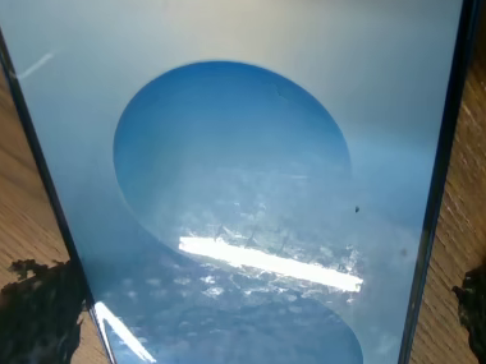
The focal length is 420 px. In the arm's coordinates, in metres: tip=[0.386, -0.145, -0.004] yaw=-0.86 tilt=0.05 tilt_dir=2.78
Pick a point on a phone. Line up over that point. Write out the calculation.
Phone: at (234, 50)
Going straight down, the gripper lands at: (278, 294)
Offset right in the picture ≈ -0.006 m
Offset up in the picture ≈ 0.057 m
Picture right, in the arm's axes = (cos(yaw), sin(yaw)) = (cos(-0.86), sin(-0.86)) = (0.652, -0.758)
Picture up, in the arm's axes = (-sin(yaw), cos(yaw)) = (0.758, 0.652)
Move = offset right × picture right + offset up × picture up = -0.006 × (0.652, -0.758) + 0.057 × (0.758, 0.652) = (0.039, 0.042) m
Goal = tip + move = (0.386, -0.145) + (0.039, 0.042) = (0.425, -0.103) m
Length of the move = √(0.039² + 0.042²) = 0.057 m
Lined up before the move (within 0.02 m)? 0.057 ≥ 0.02, so no
